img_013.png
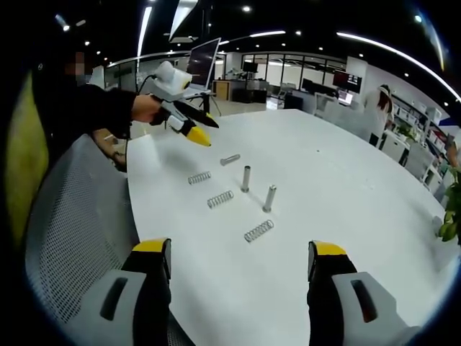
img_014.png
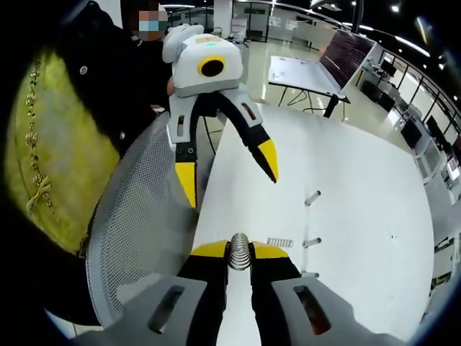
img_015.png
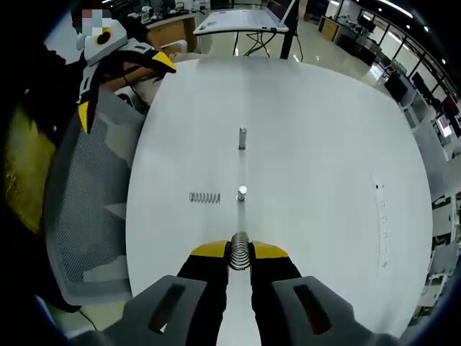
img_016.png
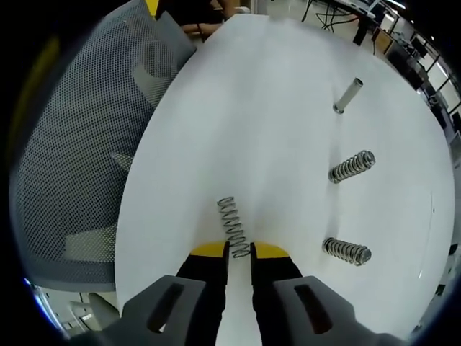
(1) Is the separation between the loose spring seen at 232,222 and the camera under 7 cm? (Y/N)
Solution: N.
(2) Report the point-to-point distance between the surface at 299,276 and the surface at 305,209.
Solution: 8.0 cm.
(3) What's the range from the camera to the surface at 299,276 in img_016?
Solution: 6.0 cm.
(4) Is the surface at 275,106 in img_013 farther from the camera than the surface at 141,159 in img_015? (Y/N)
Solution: Y.
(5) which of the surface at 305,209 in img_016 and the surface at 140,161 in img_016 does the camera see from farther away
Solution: The surface at 140,161 in img_016.
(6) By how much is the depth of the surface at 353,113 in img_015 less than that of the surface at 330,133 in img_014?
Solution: 12.6 cm.
